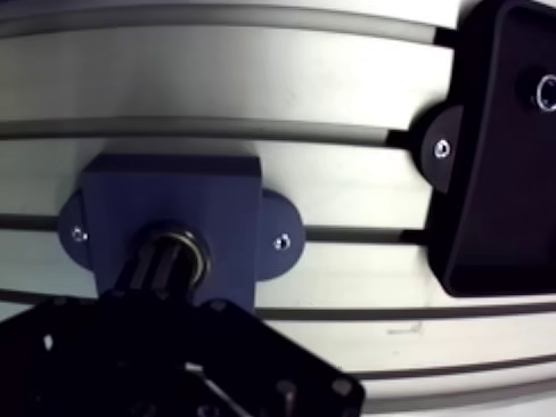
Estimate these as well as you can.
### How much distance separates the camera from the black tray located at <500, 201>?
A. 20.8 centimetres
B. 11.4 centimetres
A

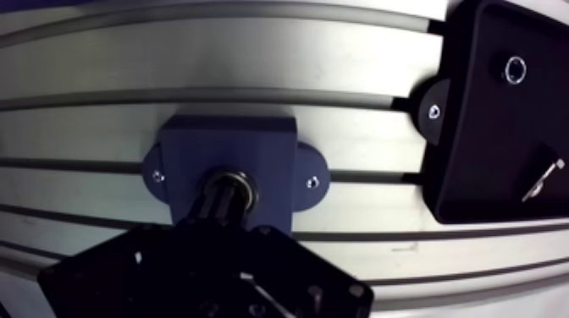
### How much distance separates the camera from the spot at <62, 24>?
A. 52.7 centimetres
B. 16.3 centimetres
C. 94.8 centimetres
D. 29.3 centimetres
B

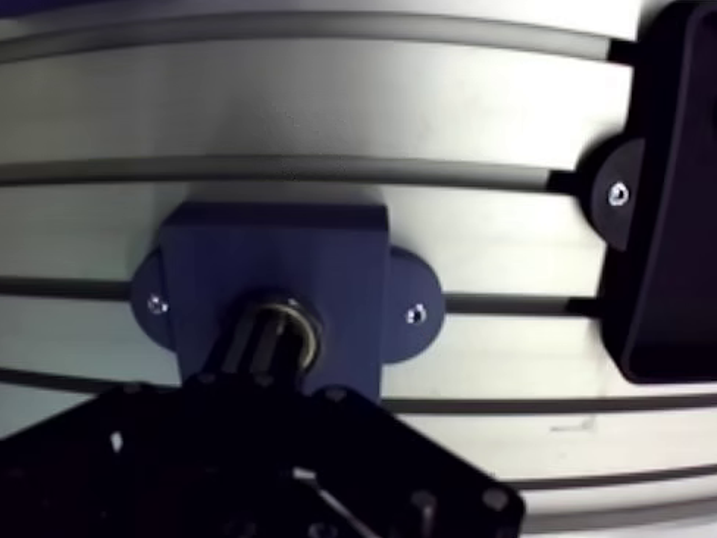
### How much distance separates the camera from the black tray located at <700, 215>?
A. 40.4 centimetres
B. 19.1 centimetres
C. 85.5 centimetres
B

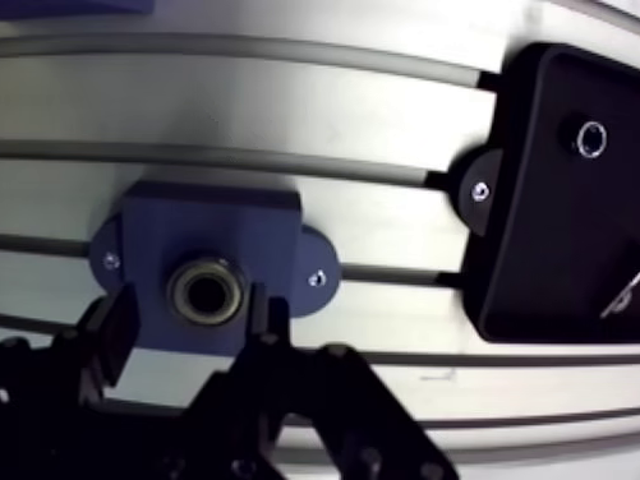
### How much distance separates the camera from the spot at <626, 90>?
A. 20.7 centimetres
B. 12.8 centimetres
A

